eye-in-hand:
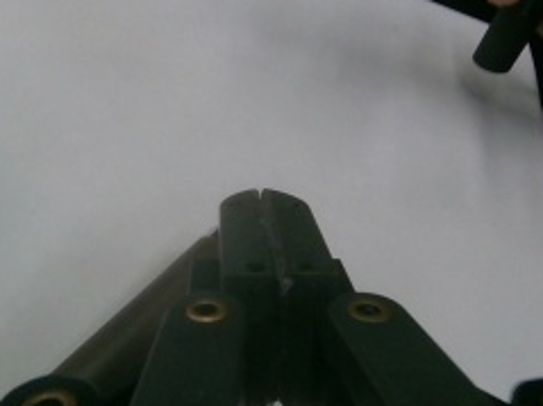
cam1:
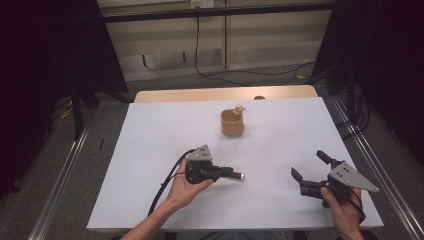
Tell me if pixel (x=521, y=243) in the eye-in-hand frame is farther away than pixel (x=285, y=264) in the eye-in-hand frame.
Yes
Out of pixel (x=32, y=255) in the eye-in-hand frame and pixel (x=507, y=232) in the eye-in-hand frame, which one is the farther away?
My answer is pixel (x=507, y=232) in the eye-in-hand frame.
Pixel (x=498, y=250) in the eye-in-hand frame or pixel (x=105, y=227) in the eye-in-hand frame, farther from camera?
My answer is pixel (x=498, y=250) in the eye-in-hand frame.
